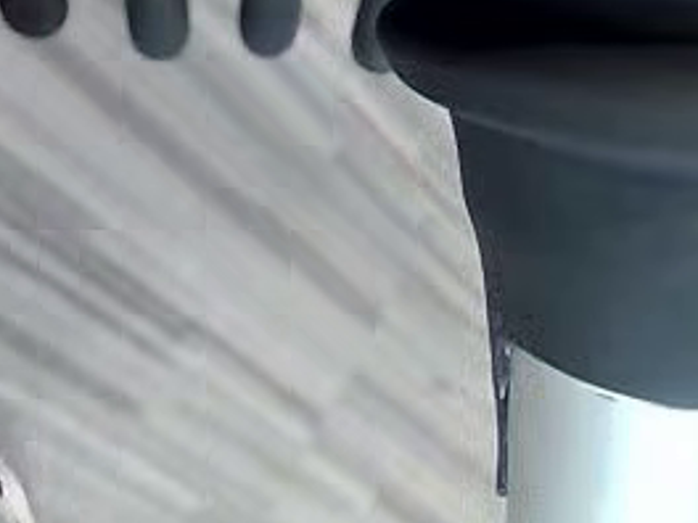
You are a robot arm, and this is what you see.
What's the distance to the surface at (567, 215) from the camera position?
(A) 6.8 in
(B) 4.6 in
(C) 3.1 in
(C) 3.1 in
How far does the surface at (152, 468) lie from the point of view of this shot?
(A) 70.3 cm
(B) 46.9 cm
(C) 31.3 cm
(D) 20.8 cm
(A) 70.3 cm
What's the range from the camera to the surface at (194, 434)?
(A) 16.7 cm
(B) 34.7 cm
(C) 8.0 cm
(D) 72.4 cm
(D) 72.4 cm
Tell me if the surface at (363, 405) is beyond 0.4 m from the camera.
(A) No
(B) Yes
(B) Yes
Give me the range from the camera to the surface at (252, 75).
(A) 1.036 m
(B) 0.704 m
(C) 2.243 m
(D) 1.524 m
(B) 0.704 m
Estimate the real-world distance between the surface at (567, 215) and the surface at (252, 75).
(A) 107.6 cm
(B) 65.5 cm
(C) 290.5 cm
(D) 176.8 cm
(B) 65.5 cm
